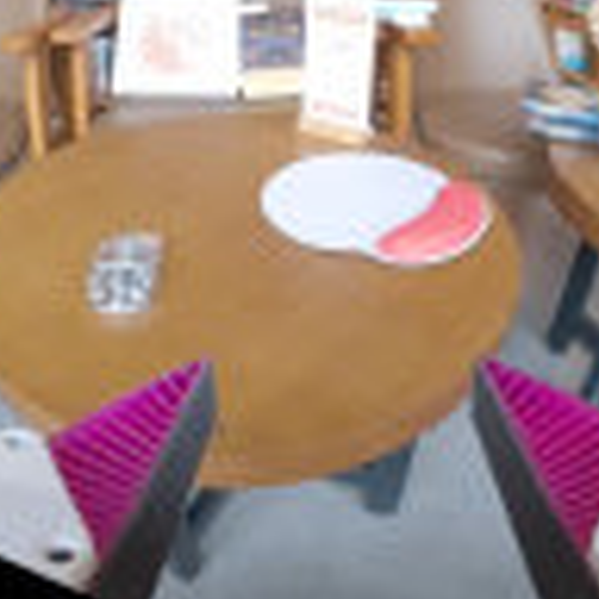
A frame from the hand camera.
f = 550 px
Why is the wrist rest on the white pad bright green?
The wrist rest isn't green; it is pinkish red.
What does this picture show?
Two magenta-and-grey gripper fingers point toward a wooden table holding a patterned mouse and a white pad with a pink wrist rest, with stools and reading material behind it.
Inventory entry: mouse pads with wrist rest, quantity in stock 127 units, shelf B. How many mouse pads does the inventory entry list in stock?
127 units
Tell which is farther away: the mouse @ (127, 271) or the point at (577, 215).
the point at (577, 215)
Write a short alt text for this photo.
A robot gripper faces a round wooden table with a computer mouse and a mouse pad on it.
